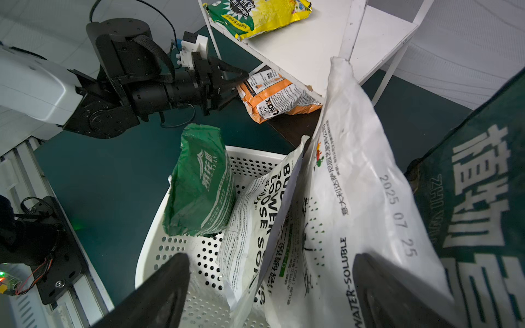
Horizontal move in the image needed to bring the perforated basket seen at column 206, row 309 to the white bag seen at column 352, row 213: right.
Keeping the gripper fixed, to line up with it the green bag seen at column 201, row 201 would have to be pushed in this view to the right.
The white bag seen at column 352, row 213 is the target; the vertical direction the perforated basket seen at column 206, row 309 needs to travel in the image is up.
